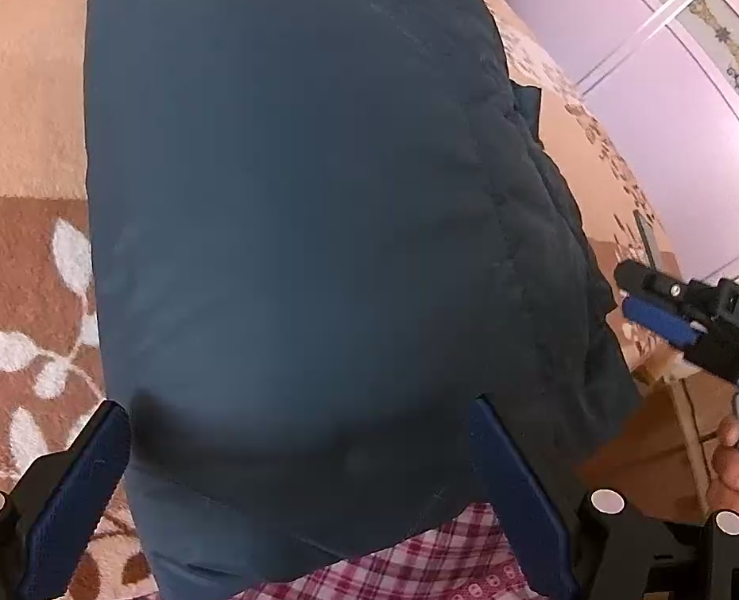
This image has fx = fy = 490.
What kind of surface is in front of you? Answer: It looks like a bed or similar surface covered with a brown and beige cloth with a leaf pattern.
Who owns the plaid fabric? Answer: I can't tell from the photo.
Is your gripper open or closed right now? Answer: It's open.
The spot at pixel (x=495, y=474) and the dark blue quilted jacket at (x=304, y=217): which of them is farther from the lens? Answer: The dark blue quilted jacket at (x=304, y=217)
Is it the spot at pixel (x=146, y=238) or the spot at pixel (x=1, y=228) that's closer to the camera? Answer: The spot at pixel (x=146, y=238)
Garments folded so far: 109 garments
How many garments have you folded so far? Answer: I have folded 109 garments so far.
distance from the dark blue quilted jacket at (x=304, y=217) to the spot at pixel (x=611, y=191)? Answer: 29.2 inches
